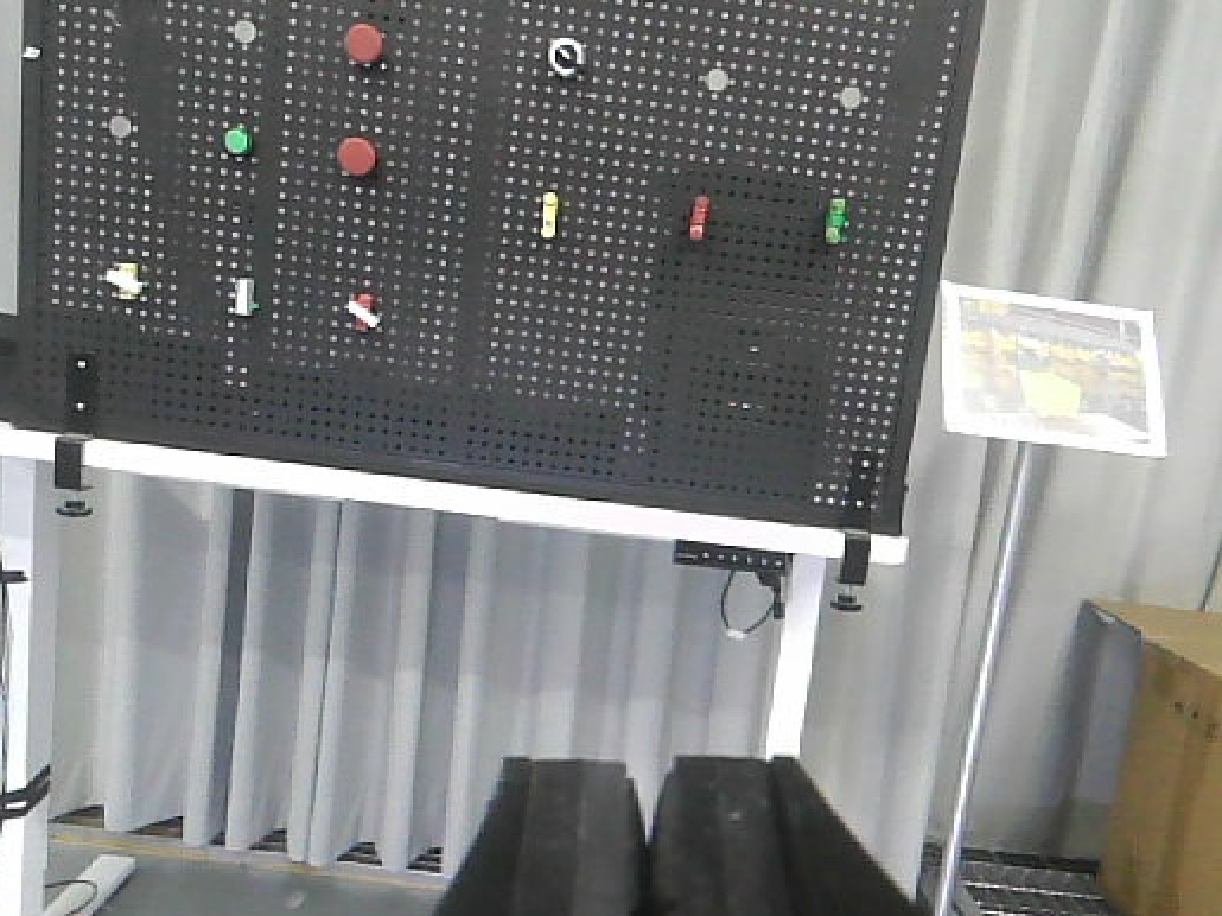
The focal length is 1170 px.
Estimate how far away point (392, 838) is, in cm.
211.2
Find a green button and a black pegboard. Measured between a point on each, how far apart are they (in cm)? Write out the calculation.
Green button: at (240, 141), depth ≈ 125.1 cm
Black pegboard: at (487, 312), depth ≈ 129.7 cm
Gap in the image plane ≈ 30.6 cm
Depth gap = 129.7 - 125.1 = 4.6 cm
Straight-line distance = √(gap in the image plane² + depth gap²) = √(30.6² + 4.6²) = 30.9 cm
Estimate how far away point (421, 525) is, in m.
2.008
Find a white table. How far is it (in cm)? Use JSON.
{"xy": [440, 492], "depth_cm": 131.4}
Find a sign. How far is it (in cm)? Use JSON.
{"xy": [1049, 366], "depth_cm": 155.4}
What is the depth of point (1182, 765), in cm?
181.8
